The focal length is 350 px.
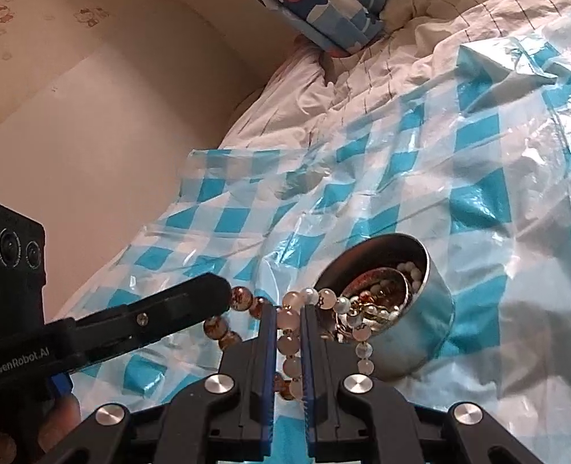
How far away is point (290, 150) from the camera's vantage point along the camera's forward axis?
70.9 cm

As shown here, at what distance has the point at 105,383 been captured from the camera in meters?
0.42

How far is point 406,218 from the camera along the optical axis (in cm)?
31.4

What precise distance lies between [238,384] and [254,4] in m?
1.31

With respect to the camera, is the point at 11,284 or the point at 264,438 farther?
the point at 11,284

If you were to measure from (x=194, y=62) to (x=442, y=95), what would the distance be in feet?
3.23

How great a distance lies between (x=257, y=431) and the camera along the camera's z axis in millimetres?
65

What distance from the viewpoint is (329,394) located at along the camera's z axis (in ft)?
0.25

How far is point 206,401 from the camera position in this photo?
7.0 cm

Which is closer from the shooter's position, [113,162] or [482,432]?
[482,432]

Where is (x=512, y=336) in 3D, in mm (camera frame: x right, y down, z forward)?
(125, 58, 159)

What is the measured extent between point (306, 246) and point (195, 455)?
1.221ft

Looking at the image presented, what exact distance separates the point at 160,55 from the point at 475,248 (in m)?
1.19

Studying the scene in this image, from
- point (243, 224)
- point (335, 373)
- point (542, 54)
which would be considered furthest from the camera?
point (243, 224)

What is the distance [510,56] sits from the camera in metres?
0.33

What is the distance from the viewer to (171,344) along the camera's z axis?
1.471 ft

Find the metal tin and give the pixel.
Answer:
[407,299]

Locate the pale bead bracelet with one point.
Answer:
(290,325)

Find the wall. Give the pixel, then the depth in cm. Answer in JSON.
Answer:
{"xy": [30, 134], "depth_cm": 75.9}

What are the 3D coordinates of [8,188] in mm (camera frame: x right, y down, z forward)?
(-722, -111, 702)
